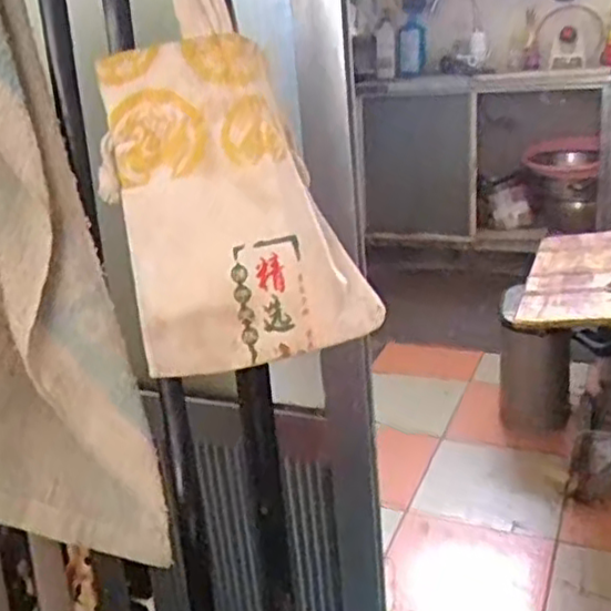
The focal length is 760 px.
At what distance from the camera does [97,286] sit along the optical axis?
0.549 meters

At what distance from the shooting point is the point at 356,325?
61.4 cm

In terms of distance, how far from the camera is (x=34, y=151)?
0.499 m

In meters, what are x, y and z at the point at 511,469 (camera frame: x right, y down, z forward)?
(0.480, 0.381, 1.776)

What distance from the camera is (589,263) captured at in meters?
1.727

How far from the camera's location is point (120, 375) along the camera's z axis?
56.2 cm

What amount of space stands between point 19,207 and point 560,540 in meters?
1.418

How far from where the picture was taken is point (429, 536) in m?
1.577

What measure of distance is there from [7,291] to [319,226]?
238 mm

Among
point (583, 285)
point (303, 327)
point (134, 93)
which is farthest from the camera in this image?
point (583, 285)

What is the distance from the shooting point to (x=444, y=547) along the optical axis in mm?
1568

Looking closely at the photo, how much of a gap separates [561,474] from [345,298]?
1324 mm

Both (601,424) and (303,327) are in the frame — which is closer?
(303,327)

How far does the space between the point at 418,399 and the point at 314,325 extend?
1.642 metres

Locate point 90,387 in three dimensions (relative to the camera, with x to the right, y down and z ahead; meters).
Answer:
(-0.155, 0.059, 0.551)

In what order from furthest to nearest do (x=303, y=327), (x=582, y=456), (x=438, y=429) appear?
(x=438, y=429) → (x=582, y=456) → (x=303, y=327)

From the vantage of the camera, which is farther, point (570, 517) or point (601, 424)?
point (601, 424)

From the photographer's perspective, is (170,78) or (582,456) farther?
(582,456)

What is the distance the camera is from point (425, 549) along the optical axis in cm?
155.0

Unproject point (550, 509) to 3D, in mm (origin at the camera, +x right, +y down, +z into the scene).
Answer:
(534, 444, 1665)

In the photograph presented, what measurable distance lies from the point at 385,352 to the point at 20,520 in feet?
5.624

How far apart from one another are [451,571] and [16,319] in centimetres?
122.9

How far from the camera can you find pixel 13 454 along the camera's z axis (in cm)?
54.7
